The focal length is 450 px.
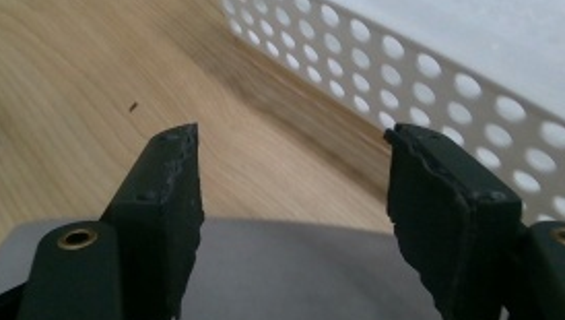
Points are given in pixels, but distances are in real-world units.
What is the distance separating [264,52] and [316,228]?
0.346ft

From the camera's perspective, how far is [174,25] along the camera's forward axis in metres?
0.27

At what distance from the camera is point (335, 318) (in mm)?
154

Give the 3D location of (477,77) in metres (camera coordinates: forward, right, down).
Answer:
(0.134, 0.057, -0.024)

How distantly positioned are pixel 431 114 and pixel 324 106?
0.07 metres

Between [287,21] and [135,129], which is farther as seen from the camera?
[135,129]

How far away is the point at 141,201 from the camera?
70 mm

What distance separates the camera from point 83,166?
224 mm

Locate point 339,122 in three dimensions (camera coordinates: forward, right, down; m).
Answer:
(0.215, 0.027, -0.018)

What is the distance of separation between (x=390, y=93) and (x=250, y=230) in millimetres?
77

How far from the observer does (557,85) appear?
0.685 ft

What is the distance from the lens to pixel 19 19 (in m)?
0.29

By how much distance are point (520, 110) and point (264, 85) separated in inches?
5.15

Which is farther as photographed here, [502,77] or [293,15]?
[293,15]

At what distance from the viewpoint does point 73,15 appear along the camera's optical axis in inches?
11.37

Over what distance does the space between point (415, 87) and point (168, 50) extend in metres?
0.15

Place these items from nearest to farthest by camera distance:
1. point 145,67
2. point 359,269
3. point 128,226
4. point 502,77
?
point 128,226
point 502,77
point 359,269
point 145,67

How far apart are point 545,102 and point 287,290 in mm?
99

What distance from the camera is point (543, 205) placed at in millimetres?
154

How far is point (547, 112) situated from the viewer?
0.402ft

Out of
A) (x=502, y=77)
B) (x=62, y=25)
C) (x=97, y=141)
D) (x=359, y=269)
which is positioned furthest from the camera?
(x=62, y=25)

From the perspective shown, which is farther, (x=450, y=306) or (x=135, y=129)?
(x=135, y=129)

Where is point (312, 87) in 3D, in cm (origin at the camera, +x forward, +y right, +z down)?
(22.8, 1.5, -3.7)
